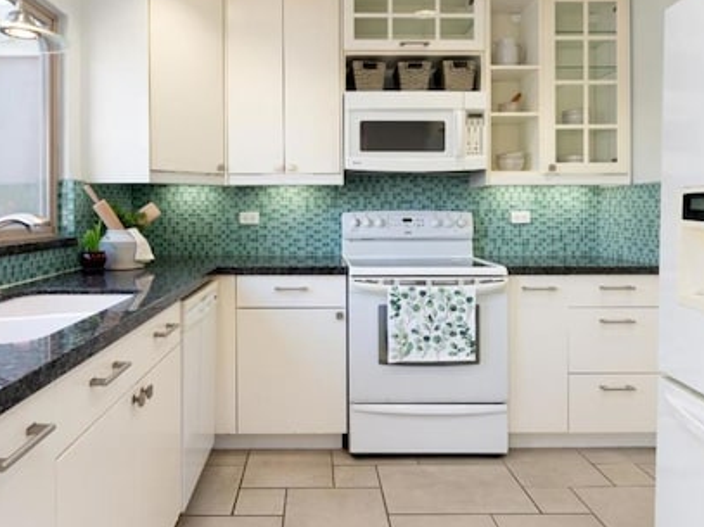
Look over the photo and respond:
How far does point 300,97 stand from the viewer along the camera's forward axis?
3221mm

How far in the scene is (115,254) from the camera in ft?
8.75

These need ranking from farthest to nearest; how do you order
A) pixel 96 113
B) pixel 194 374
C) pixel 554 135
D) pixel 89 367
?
pixel 554 135 > pixel 96 113 > pixel 194 374 > pixel 89 367

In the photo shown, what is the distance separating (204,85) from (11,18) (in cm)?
150

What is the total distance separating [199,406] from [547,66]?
2.46 metres

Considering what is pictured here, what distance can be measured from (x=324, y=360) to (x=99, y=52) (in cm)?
180

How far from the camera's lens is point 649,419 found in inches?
124

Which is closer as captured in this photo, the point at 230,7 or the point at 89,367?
the point at 89,367

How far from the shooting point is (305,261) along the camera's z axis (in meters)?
3.24

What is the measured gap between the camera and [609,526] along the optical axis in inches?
94.3

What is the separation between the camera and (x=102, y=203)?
2.74 meters

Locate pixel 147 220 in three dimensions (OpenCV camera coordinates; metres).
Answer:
(-1.01, -0.21, 3.00)

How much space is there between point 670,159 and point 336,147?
5.90ft

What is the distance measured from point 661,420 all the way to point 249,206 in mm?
2333

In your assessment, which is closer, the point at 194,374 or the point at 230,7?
the point at 194,374

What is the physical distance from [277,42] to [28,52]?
122 cm

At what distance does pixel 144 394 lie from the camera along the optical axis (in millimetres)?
1631

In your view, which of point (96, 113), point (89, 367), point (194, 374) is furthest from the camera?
point (96, 113)

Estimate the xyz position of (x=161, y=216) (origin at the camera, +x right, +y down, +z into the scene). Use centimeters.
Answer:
(-108, -27, 346)

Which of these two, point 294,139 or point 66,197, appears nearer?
point 66,197

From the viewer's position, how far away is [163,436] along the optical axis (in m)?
1.86

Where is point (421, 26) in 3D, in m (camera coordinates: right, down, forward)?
(0.35, -1.22, 3.28)

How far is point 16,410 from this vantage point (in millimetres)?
920
